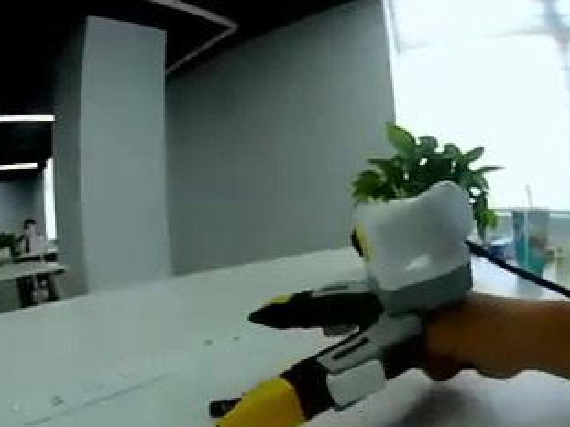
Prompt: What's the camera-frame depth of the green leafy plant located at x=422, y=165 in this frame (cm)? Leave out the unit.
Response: 90.6

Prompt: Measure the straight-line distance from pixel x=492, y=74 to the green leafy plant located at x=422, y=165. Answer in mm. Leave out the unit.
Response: 1659

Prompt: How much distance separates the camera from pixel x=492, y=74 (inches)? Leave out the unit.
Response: 80.5

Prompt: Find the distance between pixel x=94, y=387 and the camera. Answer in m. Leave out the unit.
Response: 0.319

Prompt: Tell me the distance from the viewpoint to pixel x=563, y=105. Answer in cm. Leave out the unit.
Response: 176.4

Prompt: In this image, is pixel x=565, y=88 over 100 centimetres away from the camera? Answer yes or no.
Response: yes

